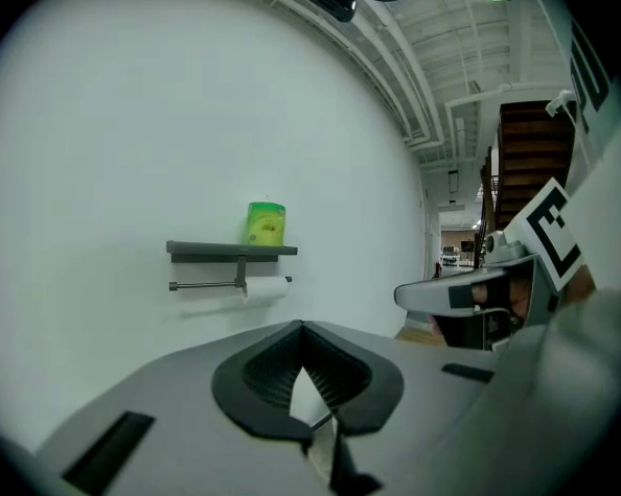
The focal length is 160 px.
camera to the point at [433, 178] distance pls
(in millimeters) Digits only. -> 2507
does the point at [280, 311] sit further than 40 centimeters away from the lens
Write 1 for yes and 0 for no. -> 1
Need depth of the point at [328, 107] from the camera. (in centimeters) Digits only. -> 61.6
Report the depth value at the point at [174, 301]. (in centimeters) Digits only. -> 27.9
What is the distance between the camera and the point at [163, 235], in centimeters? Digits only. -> 26.4
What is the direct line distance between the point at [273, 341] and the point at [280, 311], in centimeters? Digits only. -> 43.2
